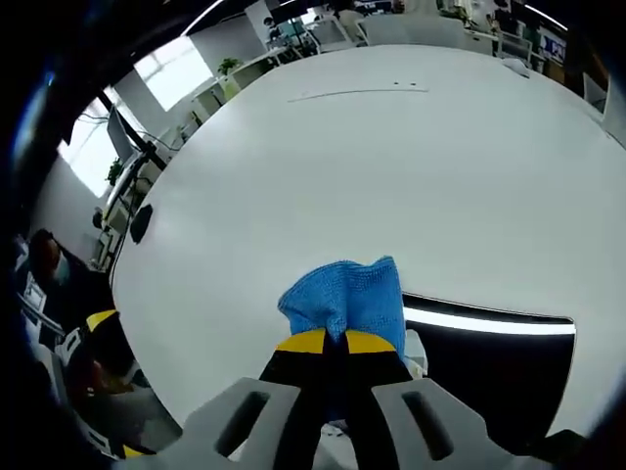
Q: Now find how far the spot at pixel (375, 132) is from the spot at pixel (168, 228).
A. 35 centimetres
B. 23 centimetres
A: A.
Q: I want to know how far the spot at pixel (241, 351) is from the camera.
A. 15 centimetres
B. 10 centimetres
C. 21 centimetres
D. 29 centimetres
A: A.
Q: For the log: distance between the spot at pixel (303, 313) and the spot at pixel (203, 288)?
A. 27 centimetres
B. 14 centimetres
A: B.
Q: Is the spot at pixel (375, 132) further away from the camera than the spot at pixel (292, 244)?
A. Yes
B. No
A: A.
